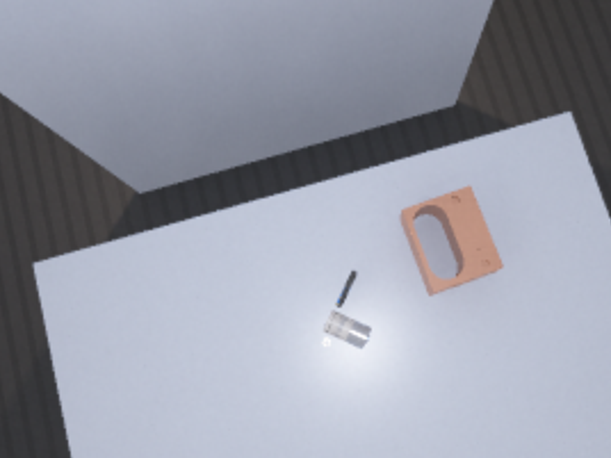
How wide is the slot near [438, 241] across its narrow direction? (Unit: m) 0.05 m
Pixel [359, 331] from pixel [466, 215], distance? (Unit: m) 0.21 m
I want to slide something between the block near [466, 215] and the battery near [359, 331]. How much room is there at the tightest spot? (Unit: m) 0.09 m
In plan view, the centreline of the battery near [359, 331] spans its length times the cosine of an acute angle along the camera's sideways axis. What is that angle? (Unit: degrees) 25°
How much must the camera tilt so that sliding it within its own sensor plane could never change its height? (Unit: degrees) 12°
